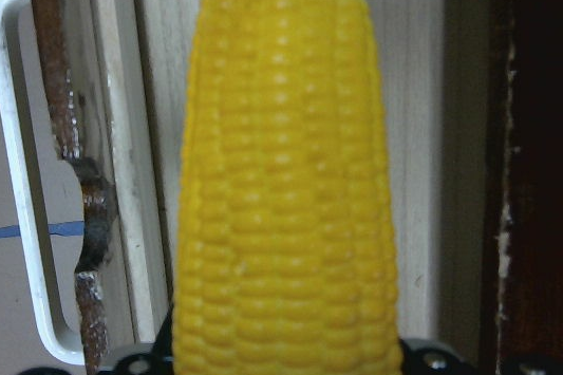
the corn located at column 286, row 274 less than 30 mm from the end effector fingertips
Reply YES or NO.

NO

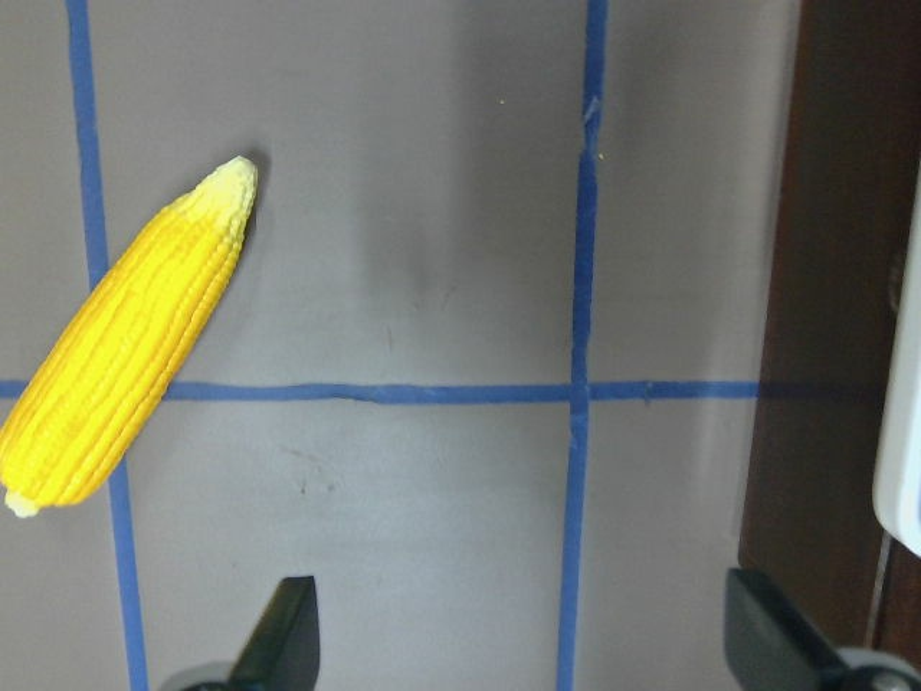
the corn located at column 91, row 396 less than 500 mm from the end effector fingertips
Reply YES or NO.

YES

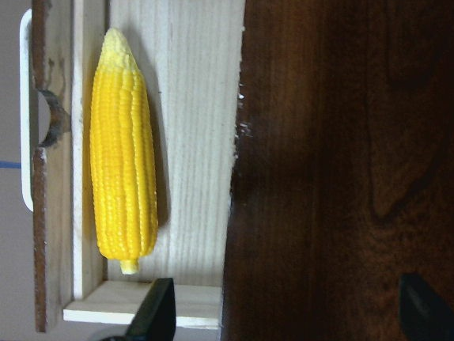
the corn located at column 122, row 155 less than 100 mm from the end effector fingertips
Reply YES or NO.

NO

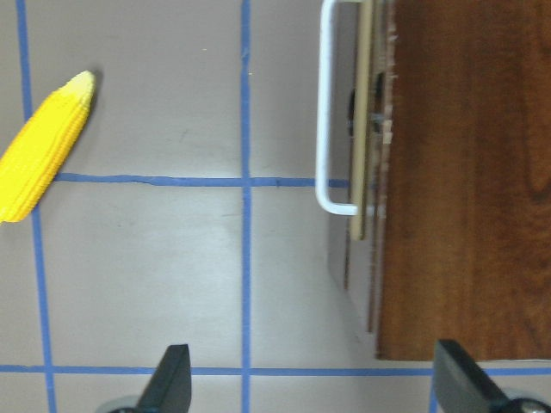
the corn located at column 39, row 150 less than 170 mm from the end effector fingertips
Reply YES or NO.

NO

